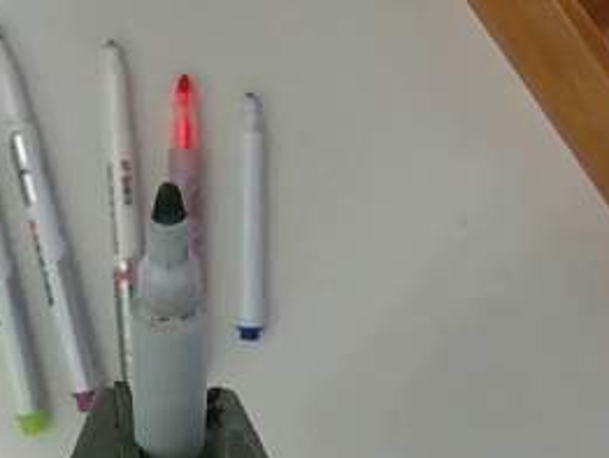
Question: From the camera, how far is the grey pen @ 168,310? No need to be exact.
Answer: 10 cm

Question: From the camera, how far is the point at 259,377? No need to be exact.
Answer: 32 cm

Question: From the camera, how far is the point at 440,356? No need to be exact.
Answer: 33 cm

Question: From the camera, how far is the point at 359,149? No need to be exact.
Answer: 33 cm

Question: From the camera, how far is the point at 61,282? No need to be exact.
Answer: 30 cm

